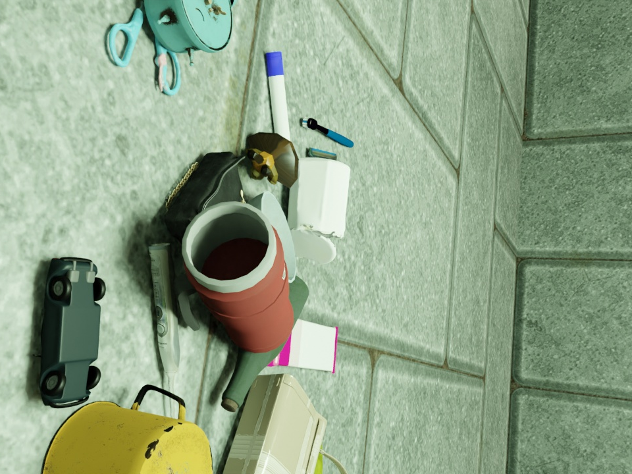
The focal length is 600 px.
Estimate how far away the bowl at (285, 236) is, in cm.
68.2
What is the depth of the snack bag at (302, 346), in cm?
81.6
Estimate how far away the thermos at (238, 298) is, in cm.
57.2
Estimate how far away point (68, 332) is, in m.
0.441
